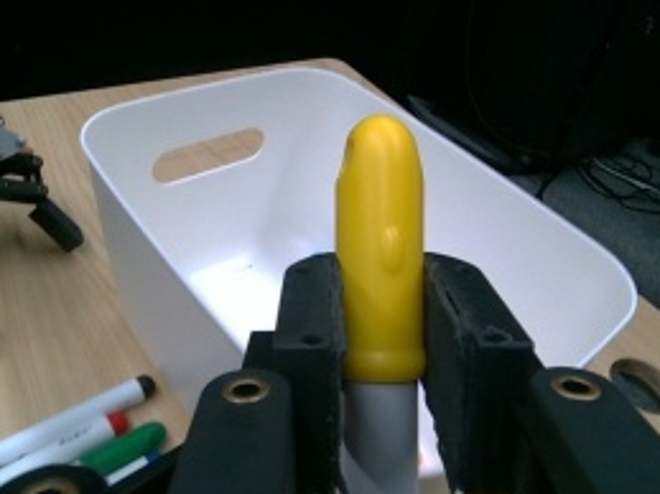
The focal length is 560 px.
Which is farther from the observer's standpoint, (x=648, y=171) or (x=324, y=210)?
(x=648, y=171)

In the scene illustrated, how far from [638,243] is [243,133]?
59.06 inches

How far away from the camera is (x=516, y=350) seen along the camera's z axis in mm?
71

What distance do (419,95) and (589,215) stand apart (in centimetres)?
67.8

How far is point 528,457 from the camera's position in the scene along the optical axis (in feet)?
0.227

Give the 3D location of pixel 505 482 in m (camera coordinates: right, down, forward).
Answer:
(0.024, 0.033, 0.075)

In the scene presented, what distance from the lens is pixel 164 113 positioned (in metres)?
0.327

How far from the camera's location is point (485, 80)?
5.625 ft

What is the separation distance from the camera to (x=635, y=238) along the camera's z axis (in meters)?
1.691

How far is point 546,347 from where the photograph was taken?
0.309 meters

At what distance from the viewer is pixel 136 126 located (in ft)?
1.046

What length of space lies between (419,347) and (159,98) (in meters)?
0.271

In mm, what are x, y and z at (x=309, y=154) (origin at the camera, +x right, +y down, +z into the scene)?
(-15, -68, 410)

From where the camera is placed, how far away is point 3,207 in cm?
45.1

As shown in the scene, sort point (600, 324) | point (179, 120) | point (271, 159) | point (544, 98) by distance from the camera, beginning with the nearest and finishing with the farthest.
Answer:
point (600, 324) < point (179, 120) < point (271, 159) < point (544, 98)

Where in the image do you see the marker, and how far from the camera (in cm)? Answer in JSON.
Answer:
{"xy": [380, 289], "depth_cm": 9.7}

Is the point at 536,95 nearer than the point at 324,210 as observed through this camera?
No

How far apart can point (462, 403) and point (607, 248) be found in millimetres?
1762
